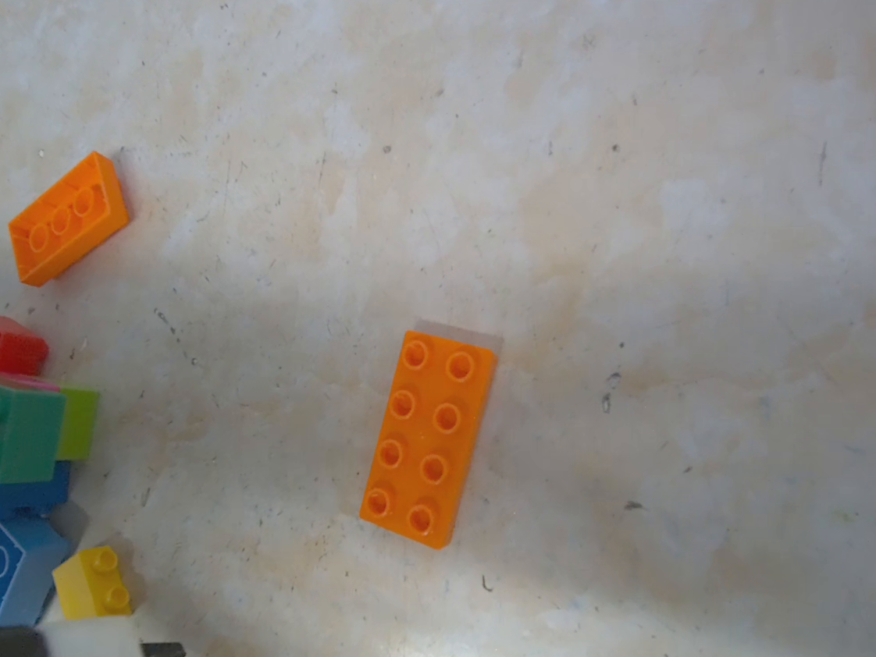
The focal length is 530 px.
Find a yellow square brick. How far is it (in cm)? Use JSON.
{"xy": [87, 580], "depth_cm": 21.7}
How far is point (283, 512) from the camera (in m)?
0.203
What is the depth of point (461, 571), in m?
0.175
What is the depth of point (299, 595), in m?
0.198
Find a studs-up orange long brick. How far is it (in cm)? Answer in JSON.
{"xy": [442, 381], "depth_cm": 17.2}
